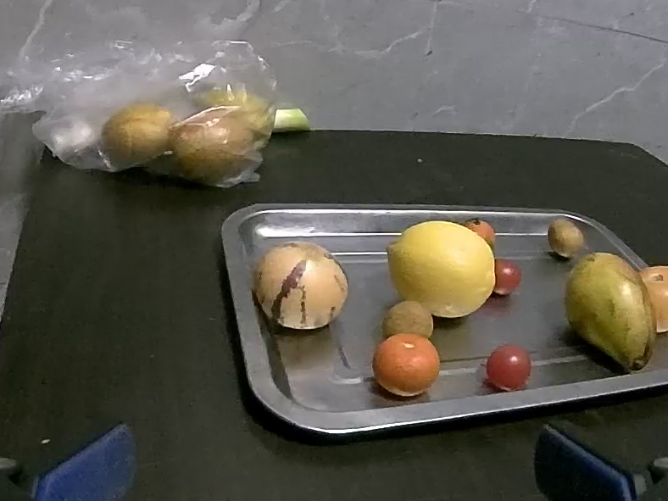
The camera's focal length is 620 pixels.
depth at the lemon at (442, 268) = 34.4 cm
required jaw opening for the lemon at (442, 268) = 6.2 cm
